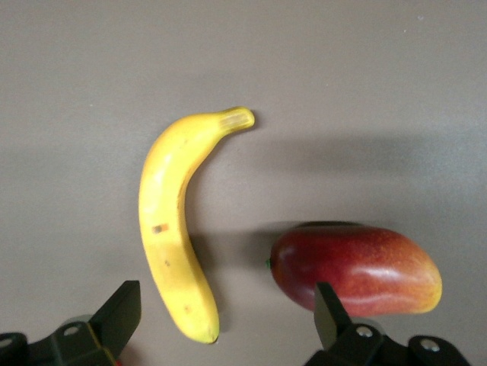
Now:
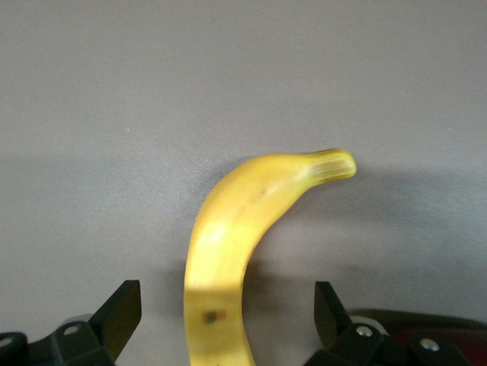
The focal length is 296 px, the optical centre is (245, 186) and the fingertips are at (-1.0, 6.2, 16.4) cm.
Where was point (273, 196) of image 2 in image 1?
[193, 144]
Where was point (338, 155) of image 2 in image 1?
[239, 111]
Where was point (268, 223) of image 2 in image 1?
[194, 164]
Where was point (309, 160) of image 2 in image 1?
[218, 116]
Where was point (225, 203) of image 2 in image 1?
[161, 152]
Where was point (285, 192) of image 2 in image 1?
[202, 140]
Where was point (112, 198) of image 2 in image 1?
[86, 159]
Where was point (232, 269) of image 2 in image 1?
[170, 196]
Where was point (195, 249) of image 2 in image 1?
[143, 185]
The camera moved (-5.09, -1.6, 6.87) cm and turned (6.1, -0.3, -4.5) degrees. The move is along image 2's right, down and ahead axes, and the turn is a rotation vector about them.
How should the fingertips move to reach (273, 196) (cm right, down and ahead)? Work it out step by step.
Match in image 1: (193, 144)
Lens distortion: small
Without the rotation = (193, 144) rotated by (-6.1, 0.3, 4.5) degrees = (197, 172)
Parallax in x = 197 - 273 = -76 px
Pixels from centre = 197 - 245 = -48 px
Depth = (focal length * move right - pixels from centre * move ahead) / parallax = (296 * (-5.09) - (-48) * 6.87) / (-76) = (-1506.64 - (-329.76)) / (-76) = -1176.88 / (-76) = 15.5 cm
Right of the camera = (x - centre x) * depth / focal length = (273 - 245) * 15.5 / 296 = 1.5 cm
Down from the camera = (y - centre y) * depth / focal length = (196 - 186) * 15.5 / 296 = 0.5 cm
From the fingertips = (right, down, depth) - fingertips = (1.5, 0.5, 15.5) - (-1.0, 6.2, 16.4) = (2.5, -5.7, -0.9) cm
Between the fingers? no
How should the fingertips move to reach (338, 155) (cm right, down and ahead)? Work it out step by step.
Match in image 1: (239, 111)
Lens distortion: small
Without the rotation = (239, 111) rotated by (-6.1, 0.3, 4.5) degrees = (245, 144)
Parallax in x = 245 - 338 = -93 px
Pixels from centre = 245 - 245 = 0 px
Depth = (focal length * move right - pixels from centre * move ahead) / parallax = (296 * (-5.09) - 0 * 6.87) / (-93) = (-1506.64 - 0) / (-93) = -1506.64 / (-93) = 16.2 cm
Right of the camera = (x - centre x) * depth / focal length = (338 - 245) * 16.2 / 296 = 5.1 cm
Down from the camera = (y - centre y) * depth / focal length = (155 - 186) * 16.2 / 296 = -1.7 cm
From the fingertips = (right, down, depth) - fingertips = (5.1, -1.7, 16.2) - (-1.0, 6.2, 16.4) = (6.1, -7.9, -0.2) cm
Between the fingers? no
